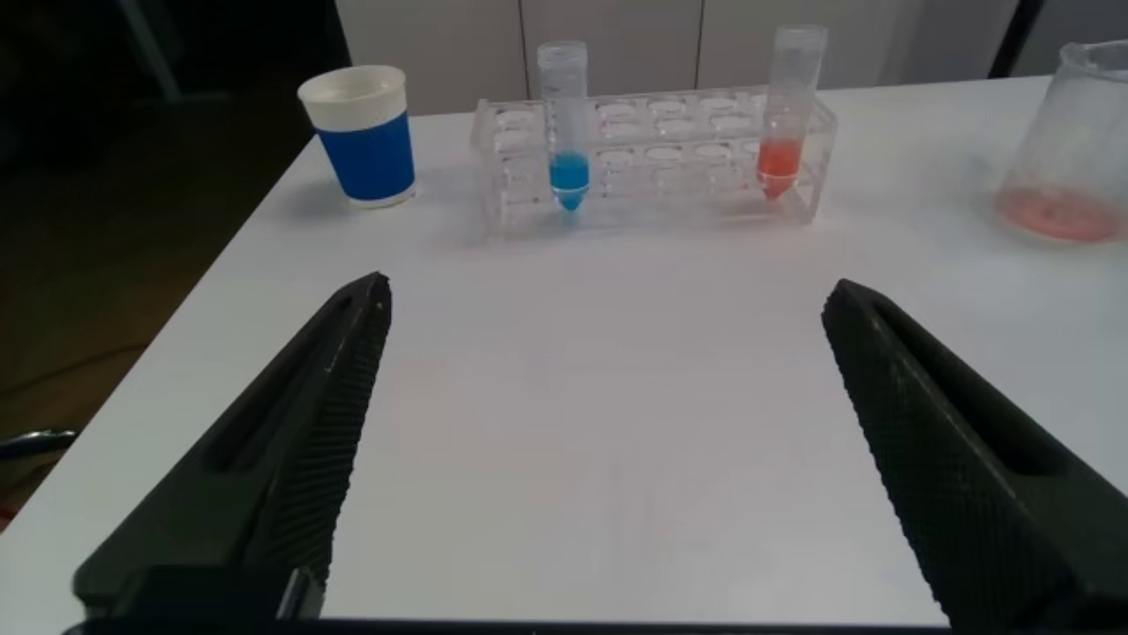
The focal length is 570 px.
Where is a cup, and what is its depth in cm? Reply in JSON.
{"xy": [371, 168], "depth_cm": 43.5}
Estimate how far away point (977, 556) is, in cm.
7.3
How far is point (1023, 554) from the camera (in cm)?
6.6
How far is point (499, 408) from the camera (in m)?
0.298
